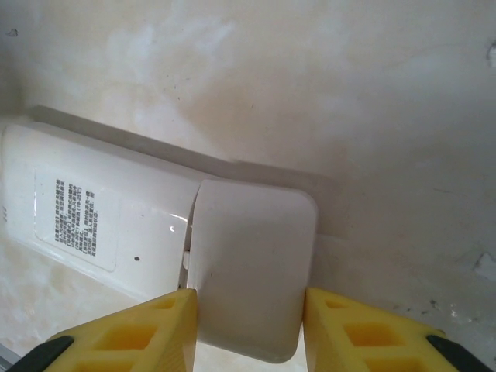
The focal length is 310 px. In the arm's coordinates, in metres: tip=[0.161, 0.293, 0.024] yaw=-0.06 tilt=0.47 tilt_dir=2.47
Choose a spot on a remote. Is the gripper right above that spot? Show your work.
Remote: pixel (116, 201)
Spot straight below the gripper: (250, 304)
Offset right in the image ≈ -0.049 m
Offset up in the image ≈ 0.029 m
Image right, in the arm's axes = (cos(yaw), sin(yaw)) = (cos(-0.06), sin(-0.06)) = (0.998, -0.060)
Image up, in the arm's axes = (-sin(yaw), cos(yaw)) = (0.060, 0.998)
Move = offset right × image right + offset up × image up = -0.049 × (0.998, -0.060) + 0.029 × (0.060, 0.998) = (-0.047, 0.032) m
New position = tip + move = (0.161, 0.293) + (-0.047, 0.032) = (0.114, 0.325) m
Length of the move = √((-0.047)² + 0.032²) = 0.057 m
Lined up (within 0.02 m)? 0.057 ≥ 0.02, so no
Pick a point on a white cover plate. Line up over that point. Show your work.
White cover plate: pixel (253, 248)
Spot straight below the gripper: (250, 304)
Offset right in the image ≈ 0.001 m
Offset up in the image ≈ 0.018 m
Image right, in the arm's axes = (cos(yaw), sin(yaw)) = (cos(-0.06), sin(-0.06)) = (0.998, -0.060)
Image up, in the arm's axes = (-sin(yaw), cos(yaw)) = (0.060, 0.998)
Move = offset right × image right + offset up × image up = 0.001 × (0.998, -0.060) + 0.018 × (0.060, 0.998) = (0.002, 0.018) m
New position = tip + move = (0.161, 0.293) + (0.002, 0.018) = (0.163, 0.311) m
Length of the move = √(0.002² + 0.018²) = 0.018 m
Lined up before moving (within 0.02 m)? 0.018 < 0.02, so yes
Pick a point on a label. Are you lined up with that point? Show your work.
Label: pixel (74, 221)
Spot straight below the gripper: (250, 304)
Offset right in the image ≈ -0.070 m
Offset up in the image ≈ 0.020 m
Image right, in the arm's axes = (cos(yaw), sin(yaw)) = (cos(-0.06), sin(-0.06)) = (0.998, -0.060)
Image up, in the arm's axes = (-sin(yaw), cos(yaw)) = (0.060, 0.998)
Move = offset right × image right + offset up × image up = -0.070 × (0.998, -0.060) + 0.020 × (0.060, 0.998) = (-0.069, 0.024) m
New position = tip + move = (0.161, 0.293) + (-0.069, 0.024) = (0.092, 0.317) m
Length of the move = √((-0.069)² + 0.024²) = 0.073 m
Lined up (within 0.02 m)? 0.073 ≥ 0.02, so no
